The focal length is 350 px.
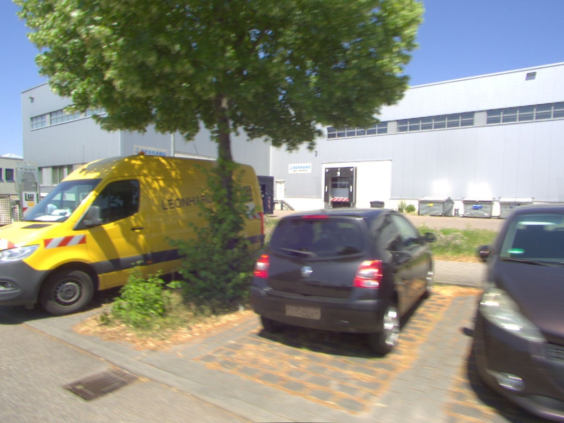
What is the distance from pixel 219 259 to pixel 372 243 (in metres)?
2.76

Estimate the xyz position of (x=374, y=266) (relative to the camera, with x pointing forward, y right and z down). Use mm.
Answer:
(3472, 938, 534)

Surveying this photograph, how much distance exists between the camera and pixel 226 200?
5.78 m

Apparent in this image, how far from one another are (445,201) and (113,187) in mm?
25396

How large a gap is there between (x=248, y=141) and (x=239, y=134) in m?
1.30

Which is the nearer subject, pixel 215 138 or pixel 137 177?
pixel 215 138

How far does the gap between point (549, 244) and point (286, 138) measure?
4243mm

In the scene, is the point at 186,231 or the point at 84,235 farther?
the point at 186,231

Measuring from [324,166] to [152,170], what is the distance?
3109 cm

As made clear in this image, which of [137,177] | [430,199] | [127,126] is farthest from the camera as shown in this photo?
[430,199]

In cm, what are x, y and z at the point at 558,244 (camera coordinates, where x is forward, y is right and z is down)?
(443, 364, 42)

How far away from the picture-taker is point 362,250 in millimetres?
3493

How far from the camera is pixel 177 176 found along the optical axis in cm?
716

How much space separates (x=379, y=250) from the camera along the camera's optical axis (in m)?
3.50

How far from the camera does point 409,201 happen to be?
31703mm

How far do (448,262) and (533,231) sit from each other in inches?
171

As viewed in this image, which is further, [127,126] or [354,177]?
[354,177]

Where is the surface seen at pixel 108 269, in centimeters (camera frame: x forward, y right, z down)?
(586, -290, 93)

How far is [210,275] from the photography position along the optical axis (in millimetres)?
5347

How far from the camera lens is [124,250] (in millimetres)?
6153

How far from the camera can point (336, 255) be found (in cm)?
345

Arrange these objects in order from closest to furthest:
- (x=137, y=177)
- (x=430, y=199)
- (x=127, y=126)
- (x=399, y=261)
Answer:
1. (x=399, y=261)
2. (x=127, y=126)
3. (x=137, y=177)
4. (x=430, y=199)

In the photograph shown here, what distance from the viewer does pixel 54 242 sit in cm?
525
